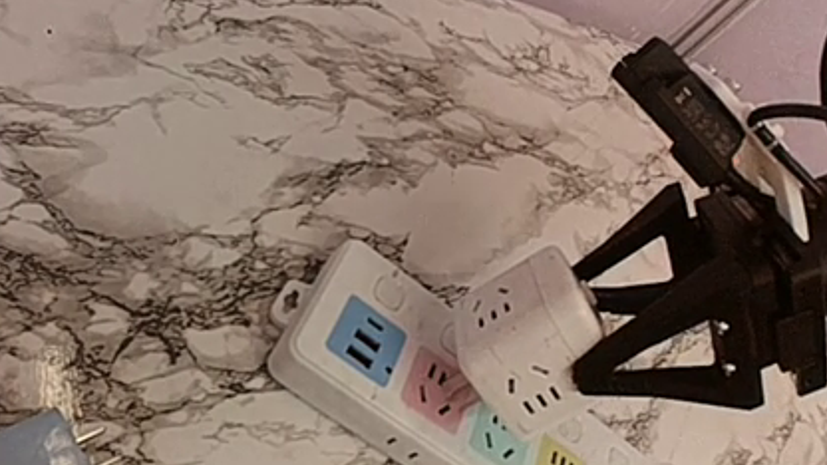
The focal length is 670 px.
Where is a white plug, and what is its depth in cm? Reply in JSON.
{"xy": [525, 326], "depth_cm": 25.9}
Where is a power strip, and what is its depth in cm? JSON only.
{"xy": [366, 352], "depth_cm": 30.0}
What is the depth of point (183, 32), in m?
0.389
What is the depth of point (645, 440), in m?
0.411
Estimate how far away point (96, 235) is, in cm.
29.6
